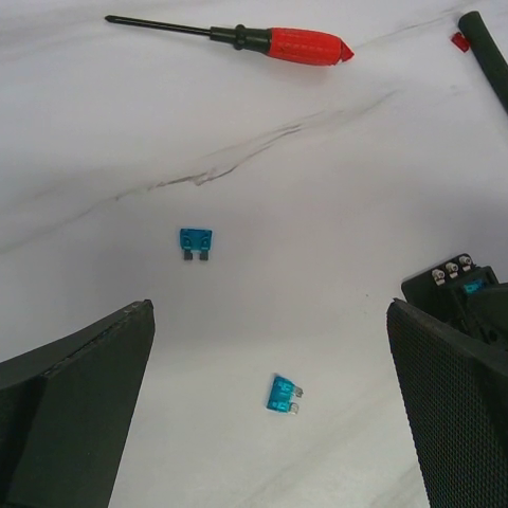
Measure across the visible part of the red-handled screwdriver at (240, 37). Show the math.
Actual span ≈ 18.6 cm
Edge pixels: (105, 18), (352, 53)
Apparent span = sqrt((352 - 105)^2 + (53 - 18)^2) = 249 px
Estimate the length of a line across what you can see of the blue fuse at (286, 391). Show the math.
Actual span ≈ 1.8 cm
Edge pixels: (281, 412), (289, 380)
Apparent span = sqrt((289 - 281)^2 + (412 - 380)^2) = 33 px
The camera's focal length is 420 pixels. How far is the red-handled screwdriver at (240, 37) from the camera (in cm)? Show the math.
Depth = focal length * actual span / apparent span = 420 * 18.6 / 249 = 31.4 cm
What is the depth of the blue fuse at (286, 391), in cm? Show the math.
Depth = focal length * actual span / apparent span = 420 * 1.8 / 33 = 22.9 cm
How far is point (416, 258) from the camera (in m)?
0.303
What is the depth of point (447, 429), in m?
0.098
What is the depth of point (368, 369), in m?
0.265
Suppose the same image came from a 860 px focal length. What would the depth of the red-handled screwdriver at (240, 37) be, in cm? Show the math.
Depth = focal length * actual span / apparent span = 860 * 18.6 / 249 = 64.2 cm
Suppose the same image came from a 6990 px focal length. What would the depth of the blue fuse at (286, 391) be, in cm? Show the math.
Depth = focal length * actual span / apparent span = 6990 * 1.8 / 33 = 381.3 cm
